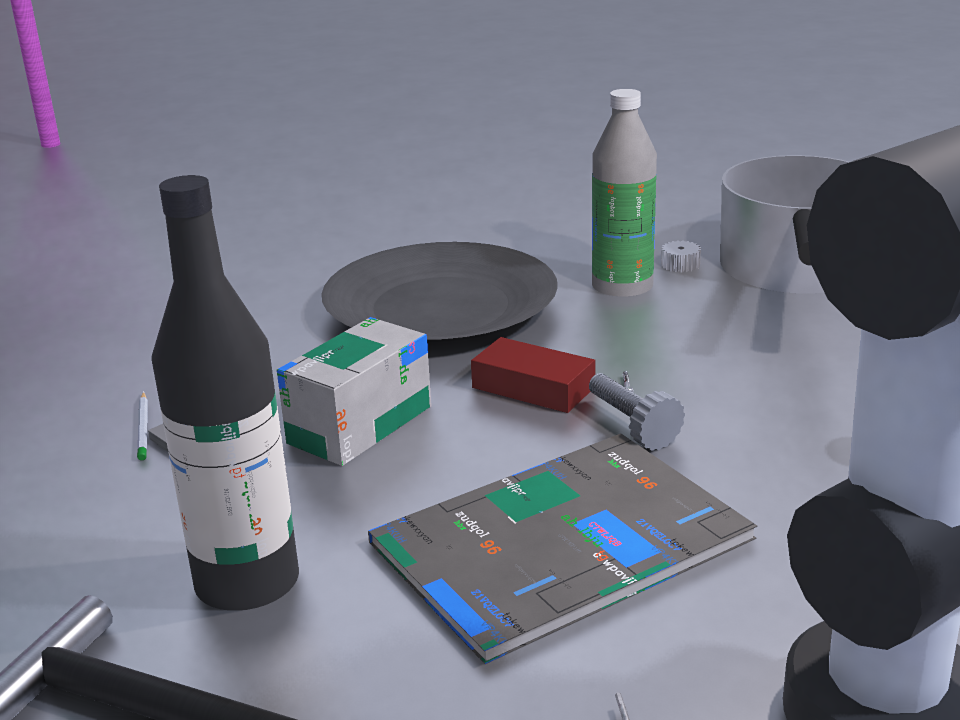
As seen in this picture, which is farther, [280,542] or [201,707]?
[280,542]

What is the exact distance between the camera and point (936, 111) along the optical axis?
182.8 centimetres

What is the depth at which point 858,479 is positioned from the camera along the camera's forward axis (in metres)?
0.657

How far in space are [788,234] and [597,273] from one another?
20.0 centimetres

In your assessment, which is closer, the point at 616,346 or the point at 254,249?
the point at 616,346

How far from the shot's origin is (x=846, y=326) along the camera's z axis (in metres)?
1.211

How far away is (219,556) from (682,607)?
12.56 inches

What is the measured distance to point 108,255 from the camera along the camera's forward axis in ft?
4.770

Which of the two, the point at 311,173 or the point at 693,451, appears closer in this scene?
the point at 693,451

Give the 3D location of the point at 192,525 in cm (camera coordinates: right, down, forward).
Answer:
(-19.6, 11.3, 83.5)

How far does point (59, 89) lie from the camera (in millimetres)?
2147

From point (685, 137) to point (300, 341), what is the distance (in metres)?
0.777

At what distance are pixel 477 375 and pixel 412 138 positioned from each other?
779mm

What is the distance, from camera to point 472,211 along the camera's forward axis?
5.036 feet

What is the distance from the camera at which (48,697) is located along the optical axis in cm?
78.9

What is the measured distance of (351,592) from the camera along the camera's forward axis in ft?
2.860

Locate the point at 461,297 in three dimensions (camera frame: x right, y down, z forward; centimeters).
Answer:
(-2.0, -6.6, 129.9)
